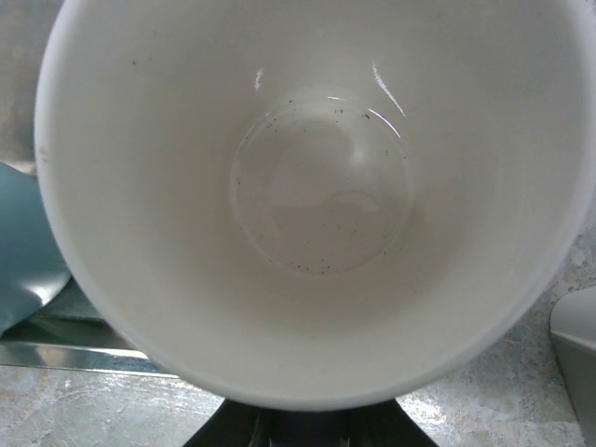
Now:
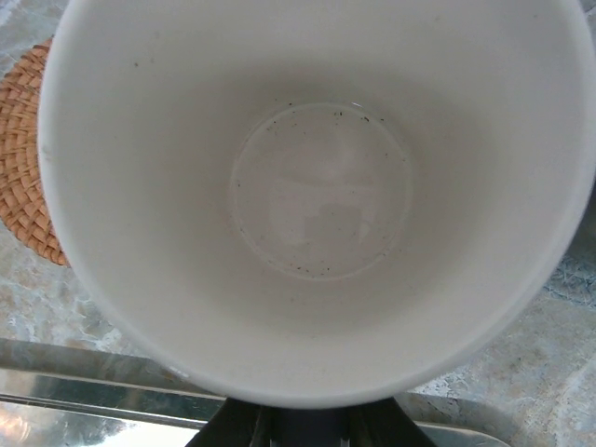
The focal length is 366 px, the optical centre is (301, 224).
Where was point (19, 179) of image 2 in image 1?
out of view
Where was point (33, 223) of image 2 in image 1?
out of view
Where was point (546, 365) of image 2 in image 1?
out of view
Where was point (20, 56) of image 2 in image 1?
out of view
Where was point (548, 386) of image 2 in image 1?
out of view
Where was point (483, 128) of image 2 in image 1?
out of view
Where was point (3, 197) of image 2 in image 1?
out of view
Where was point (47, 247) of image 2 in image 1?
out of view
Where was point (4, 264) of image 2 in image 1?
out of view
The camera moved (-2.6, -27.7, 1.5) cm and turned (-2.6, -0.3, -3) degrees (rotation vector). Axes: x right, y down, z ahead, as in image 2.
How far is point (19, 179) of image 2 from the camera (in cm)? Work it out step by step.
Same point in image 1: out of view, so can't triangulate
Depth by eye ≈ 16.1 cm
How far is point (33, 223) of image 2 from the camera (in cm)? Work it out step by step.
Same point in image 1: out of view, so can't triangulate
Depth by eye ≈ 16.0 cm
